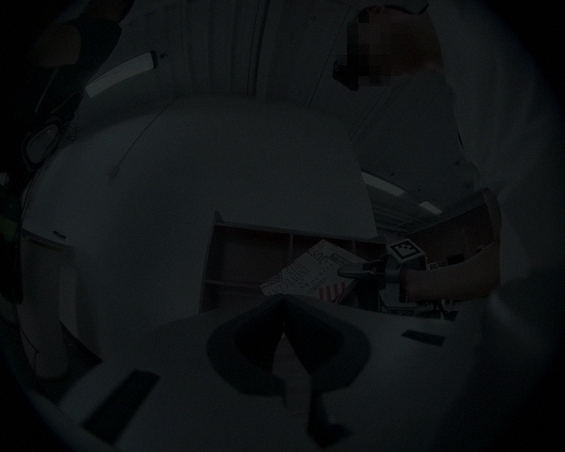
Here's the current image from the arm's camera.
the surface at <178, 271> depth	16 in
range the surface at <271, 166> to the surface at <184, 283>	25 in
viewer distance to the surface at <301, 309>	3 in
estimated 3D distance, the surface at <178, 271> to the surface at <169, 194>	13 in
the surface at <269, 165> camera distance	25 in
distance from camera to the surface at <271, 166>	25 in
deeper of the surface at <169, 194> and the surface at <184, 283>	the surface at <169, 194>
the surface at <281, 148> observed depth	27 in
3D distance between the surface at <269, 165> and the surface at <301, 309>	26 in
